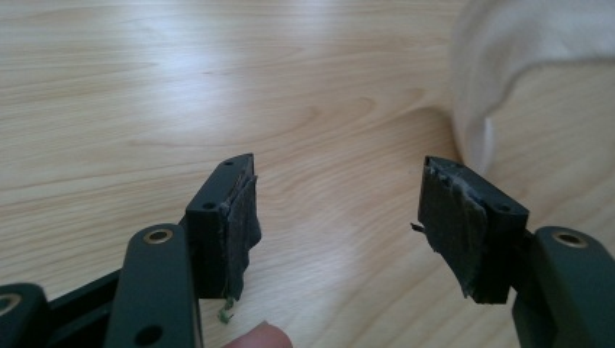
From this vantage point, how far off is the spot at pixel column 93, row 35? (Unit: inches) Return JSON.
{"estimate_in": 7.0}
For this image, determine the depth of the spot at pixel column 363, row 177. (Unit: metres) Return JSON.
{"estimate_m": 0.158}
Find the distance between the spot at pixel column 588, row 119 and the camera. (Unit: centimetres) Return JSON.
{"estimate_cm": 26.1}
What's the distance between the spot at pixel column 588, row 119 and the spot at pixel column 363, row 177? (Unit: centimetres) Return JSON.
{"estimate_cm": 23.6}
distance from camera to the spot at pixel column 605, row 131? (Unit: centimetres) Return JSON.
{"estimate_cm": 25.6}
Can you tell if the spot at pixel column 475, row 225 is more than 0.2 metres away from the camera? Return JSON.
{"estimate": false}
